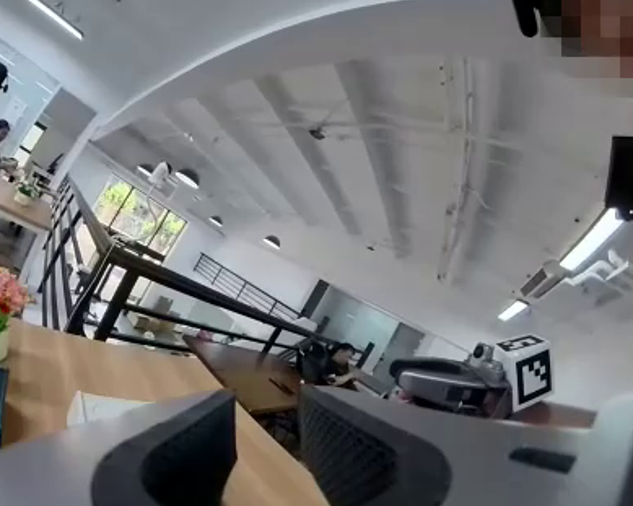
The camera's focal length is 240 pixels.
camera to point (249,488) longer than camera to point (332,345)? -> Nope
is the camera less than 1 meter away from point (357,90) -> Nope
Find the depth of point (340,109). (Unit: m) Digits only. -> 3.04
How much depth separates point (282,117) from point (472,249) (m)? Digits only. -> 0.70
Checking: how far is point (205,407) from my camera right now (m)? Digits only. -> 0.07
